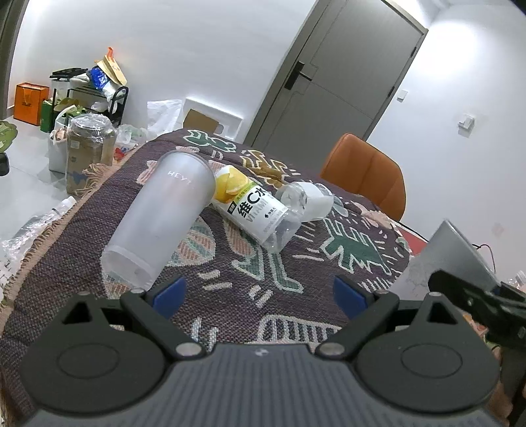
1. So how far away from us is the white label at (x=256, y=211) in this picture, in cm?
30.1 centimetres
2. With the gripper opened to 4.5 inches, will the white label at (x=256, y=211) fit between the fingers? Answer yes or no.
yes
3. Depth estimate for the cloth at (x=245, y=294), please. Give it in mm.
254 millimetres
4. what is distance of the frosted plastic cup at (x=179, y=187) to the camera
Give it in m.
0.236 metres
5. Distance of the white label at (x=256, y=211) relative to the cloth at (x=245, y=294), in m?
0.103 metres
